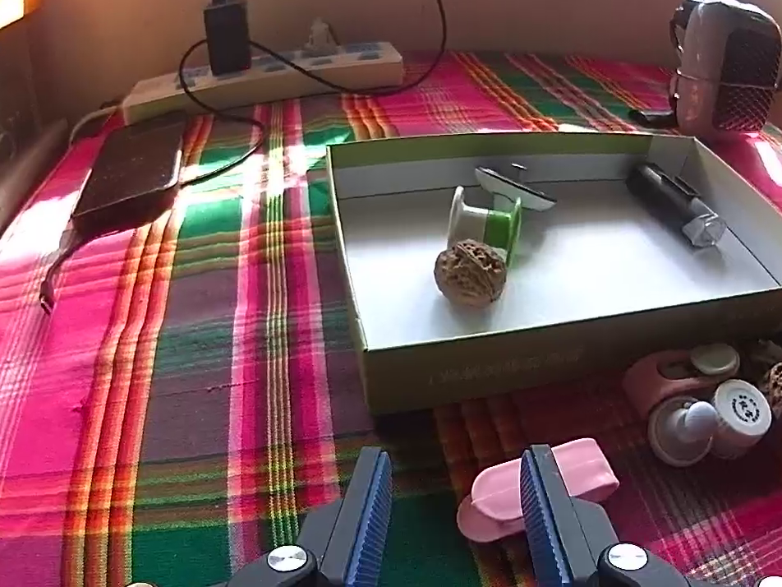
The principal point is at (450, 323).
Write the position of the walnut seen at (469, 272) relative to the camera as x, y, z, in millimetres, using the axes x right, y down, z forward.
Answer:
(7, -24, 203)
